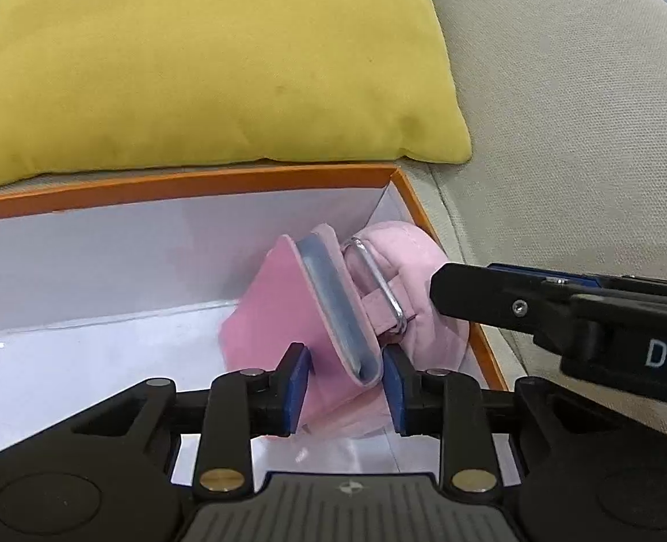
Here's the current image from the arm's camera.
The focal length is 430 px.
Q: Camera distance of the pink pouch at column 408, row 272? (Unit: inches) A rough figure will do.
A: 6
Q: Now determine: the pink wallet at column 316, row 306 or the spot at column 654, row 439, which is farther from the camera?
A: pink wallet at column 316, row 306
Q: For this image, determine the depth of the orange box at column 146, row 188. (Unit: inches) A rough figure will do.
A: 6
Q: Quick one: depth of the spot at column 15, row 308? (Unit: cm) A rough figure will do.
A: 18
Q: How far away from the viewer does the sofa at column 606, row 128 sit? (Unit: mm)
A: 274
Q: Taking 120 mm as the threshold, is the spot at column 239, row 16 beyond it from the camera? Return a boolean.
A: true
